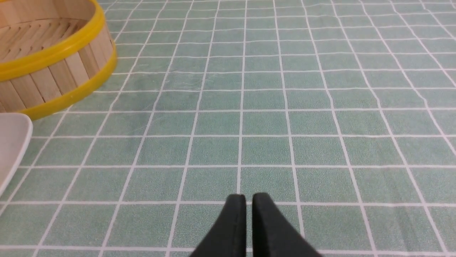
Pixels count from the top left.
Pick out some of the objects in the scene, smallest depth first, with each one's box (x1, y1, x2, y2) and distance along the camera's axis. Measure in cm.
- white plate: [0, 113, 33, 196], 31.2 cm
- yellow wooden basket: [0, 0, 117, 120], 33.2 cm

